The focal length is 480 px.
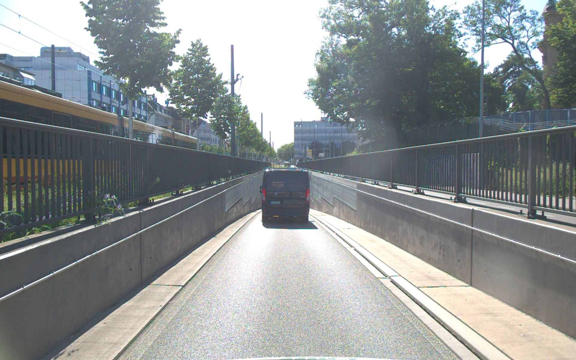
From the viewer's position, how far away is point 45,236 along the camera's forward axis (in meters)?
4.55

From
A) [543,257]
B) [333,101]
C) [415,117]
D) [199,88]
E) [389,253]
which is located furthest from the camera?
[333,101]

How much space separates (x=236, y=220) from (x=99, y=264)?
15764mm

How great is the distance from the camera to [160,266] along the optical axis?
312 inches

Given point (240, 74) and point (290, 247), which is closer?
point (290, 247)

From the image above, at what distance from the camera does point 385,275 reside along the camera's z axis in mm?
8274

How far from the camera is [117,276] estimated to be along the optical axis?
5.93 m

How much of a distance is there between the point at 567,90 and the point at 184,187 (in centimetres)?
3084

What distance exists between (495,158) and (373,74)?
38.5 metres

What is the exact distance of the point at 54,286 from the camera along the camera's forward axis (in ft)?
14.0

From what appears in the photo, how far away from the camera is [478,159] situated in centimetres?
761

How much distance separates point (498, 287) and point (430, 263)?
2730 mm

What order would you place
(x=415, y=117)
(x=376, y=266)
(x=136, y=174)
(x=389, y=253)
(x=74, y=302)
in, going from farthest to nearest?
1. (x=415, y=117)
2. (x=389, y=253)
3. (x=376, y=266)
4. (x=136, y=174)
5. (x=74, y=302)

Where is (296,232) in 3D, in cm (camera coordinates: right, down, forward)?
(12, 173, 1594)

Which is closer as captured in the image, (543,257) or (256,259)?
(543,257)

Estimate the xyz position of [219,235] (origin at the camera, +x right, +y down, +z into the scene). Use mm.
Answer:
(-2144, 1616, 14189)

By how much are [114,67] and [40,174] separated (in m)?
7.86

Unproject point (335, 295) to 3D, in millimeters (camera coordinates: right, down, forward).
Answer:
(593, 1570, 6743)

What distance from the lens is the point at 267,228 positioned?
17206mm

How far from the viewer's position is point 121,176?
21.9 feet

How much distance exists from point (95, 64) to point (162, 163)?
387 cm

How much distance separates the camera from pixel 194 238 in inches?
440
